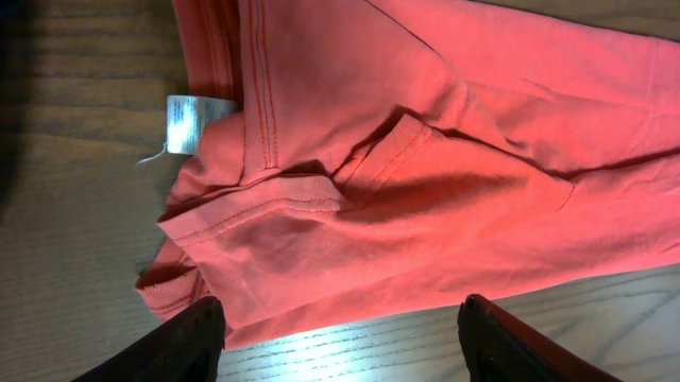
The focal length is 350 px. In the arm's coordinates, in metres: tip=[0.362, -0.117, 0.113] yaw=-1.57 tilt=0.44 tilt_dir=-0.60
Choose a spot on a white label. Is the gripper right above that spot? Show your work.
White label: pixel (192, 110)
Spot straight below the gripper: (292, 232)
Error right in the image ≈ -0.052 m
Error up in the image ≈ 0.067 m
Image right, in the arm's axes = (cos(yaw), sin(yaw)) = (cos(-1.57), sin(-1.57)) = (0.001, -1.000)
Image up, in the arm's axes = (-sin(yaw), cos(yaw)) = (1.000, 0.001)
Move = error right · image right + error up · image up = -0.052 · (0.001, -1.000) + 0.067 · (1.000, 0.001) = (0.067, 0.052) m
New position = tip + move = (0.362, -0.117) + (0.067, 0.052) = (0.429, -0.065) m
Distance to move = √(0.067² + 0.052²) = 0.085 m
Lined up (within 0.02 m)? 0.085 ≥ 0.02, so no
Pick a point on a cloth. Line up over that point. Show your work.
Cloth: pixel (440, 165)
Spot straight below the gripper: (292, 232)
Error right in the image ≈ 0.095 m
Error up in the image ≈ 0.040 m
Image right, in the arm's axes = (cos(yaw), sin(yaw)) = (cos(-1.57), sin(-1.57)) = (0.001, -1.000)
Image up, in the arm's axes = (-sin(yaw), cos(yaw)) = (1.000, 0.001)
Move = error right · image right + error up · image up = 0.095 · (0.001, -1.000) + 0.040 · (1.000, 0.001) = (0.040, -0.095) m
New position = tip + move = (0.362, -0.117) + (0.040, -0.095) = (0.402, -0.212) m
Distance to move = √(0.040² + (-0.095)²) = 0.103 m
Lined up before the move (within 0.02 m)? 0.103 ≥ 0.02, so no
